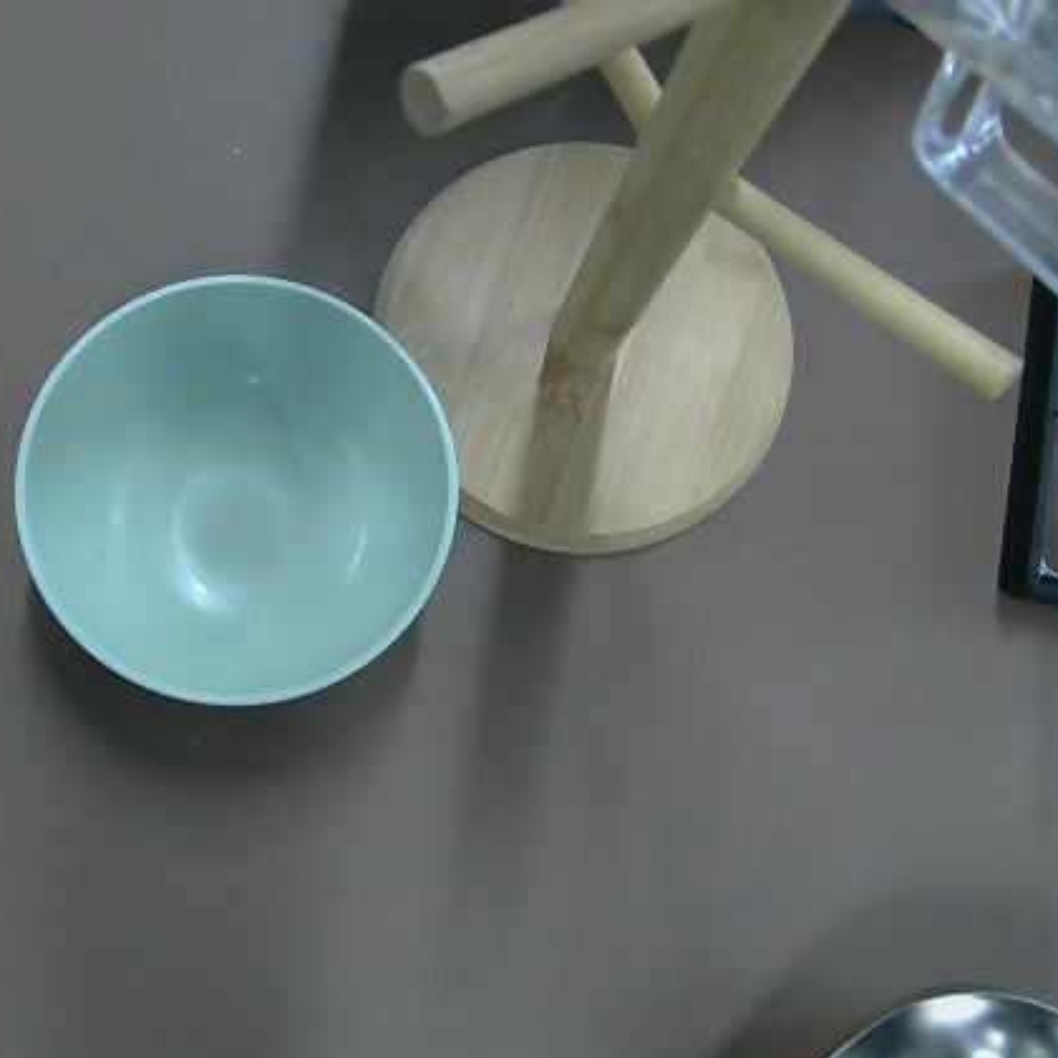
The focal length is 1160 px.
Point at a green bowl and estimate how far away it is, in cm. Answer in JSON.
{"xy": [235, 467], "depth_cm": 40.2}
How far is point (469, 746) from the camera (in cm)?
40.3
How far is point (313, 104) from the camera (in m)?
0.44
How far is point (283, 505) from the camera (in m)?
0.40
